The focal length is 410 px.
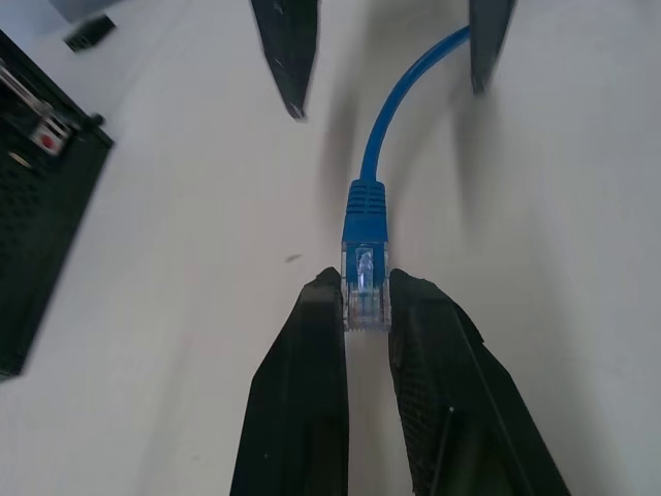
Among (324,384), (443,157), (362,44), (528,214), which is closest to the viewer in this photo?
(324,384)

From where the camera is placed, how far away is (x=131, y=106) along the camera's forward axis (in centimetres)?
32.9

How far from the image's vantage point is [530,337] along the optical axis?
0.361 feet

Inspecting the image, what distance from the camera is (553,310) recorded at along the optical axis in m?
0.112

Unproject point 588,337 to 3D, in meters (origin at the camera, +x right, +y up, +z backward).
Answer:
(0.066, -0.022, -0.105)

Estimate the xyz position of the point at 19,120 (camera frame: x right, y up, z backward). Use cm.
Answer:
(-17.8, 7.4, -23.1)

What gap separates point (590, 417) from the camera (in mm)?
96

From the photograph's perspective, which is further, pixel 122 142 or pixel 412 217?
pixel 122 142

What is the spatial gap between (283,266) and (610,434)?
0.372 ft

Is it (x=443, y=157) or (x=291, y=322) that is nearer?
(x=291, y=322)

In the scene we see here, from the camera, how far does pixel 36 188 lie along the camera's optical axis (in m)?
0.231

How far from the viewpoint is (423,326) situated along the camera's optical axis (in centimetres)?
7.2

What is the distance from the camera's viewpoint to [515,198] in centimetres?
13.6

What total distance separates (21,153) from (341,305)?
236 mm

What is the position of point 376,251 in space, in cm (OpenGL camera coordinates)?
(1.1, 0.0, -9.6)

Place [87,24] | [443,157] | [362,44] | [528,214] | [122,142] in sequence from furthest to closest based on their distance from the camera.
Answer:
[87,24] → [122,142] → [362,44] → [443,157] → [528,214]

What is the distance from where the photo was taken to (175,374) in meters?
0.154

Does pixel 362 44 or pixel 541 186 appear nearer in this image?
pixel 541 186

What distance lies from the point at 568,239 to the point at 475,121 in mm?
64

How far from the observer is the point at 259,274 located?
0.165 m

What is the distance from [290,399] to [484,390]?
2.9 centimetres

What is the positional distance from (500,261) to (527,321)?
2.1 centimetres

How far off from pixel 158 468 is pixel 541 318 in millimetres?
128
